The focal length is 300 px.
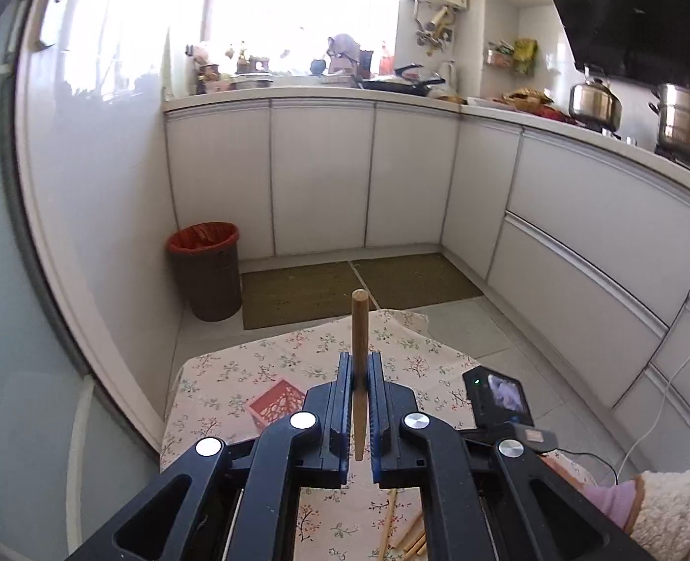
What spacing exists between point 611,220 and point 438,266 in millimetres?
911

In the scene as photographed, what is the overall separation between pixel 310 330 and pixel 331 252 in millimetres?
785

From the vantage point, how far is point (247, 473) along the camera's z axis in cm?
6.6

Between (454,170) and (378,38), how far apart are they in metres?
0.989

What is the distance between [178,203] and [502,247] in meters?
1.270

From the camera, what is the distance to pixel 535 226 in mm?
871

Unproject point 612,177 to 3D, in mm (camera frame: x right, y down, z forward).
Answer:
(710, -285, 538)

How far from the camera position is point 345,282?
1291mm

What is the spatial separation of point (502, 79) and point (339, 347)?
66.47 inches

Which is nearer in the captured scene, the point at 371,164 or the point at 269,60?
the point at 371,164

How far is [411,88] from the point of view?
112.0 cm

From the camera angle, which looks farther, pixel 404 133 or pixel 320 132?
pixel 404 133

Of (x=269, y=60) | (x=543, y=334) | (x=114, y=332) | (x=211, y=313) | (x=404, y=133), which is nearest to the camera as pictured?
(x=114, y=332)

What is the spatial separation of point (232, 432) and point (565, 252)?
0.985m

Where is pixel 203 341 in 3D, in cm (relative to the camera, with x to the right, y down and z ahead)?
(-49.0, 20.7, 95.4)

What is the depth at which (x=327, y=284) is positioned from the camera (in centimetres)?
126.8

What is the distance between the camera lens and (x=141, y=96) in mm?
616

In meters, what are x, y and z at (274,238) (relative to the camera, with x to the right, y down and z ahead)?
(-0.294, -0.175, 1.241)

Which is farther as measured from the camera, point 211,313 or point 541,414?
point 211,313

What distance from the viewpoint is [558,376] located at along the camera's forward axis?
833mm

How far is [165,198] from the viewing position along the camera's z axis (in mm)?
937

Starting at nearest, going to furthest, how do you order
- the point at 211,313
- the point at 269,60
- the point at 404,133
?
the point at 211,313 < the point at 404,133 < the point at 269,60

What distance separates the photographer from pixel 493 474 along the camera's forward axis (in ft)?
0.196
